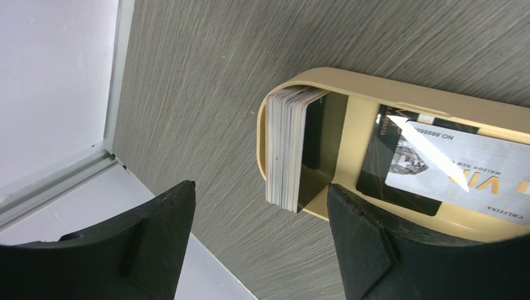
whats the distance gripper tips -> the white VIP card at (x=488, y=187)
5.7 inches
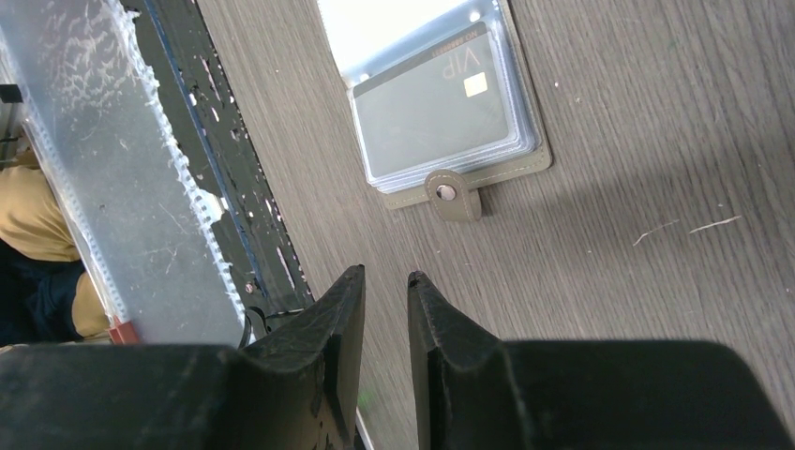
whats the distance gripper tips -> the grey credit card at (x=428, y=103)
3.9 inches
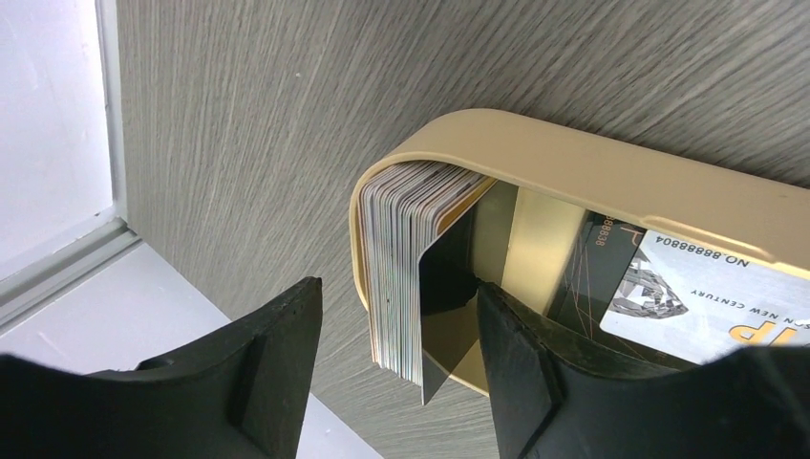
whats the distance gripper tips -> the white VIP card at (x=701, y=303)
4.0 inches
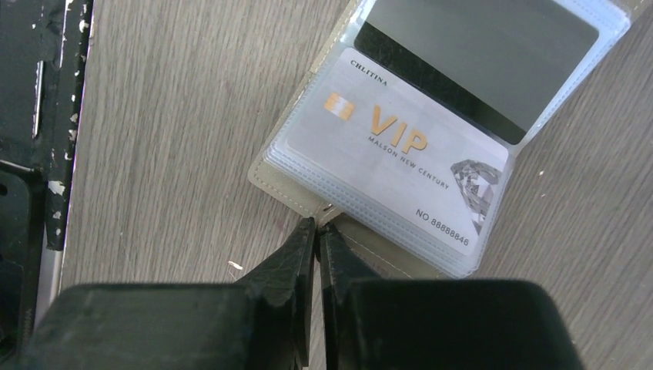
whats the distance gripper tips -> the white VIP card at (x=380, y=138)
1.9 inches
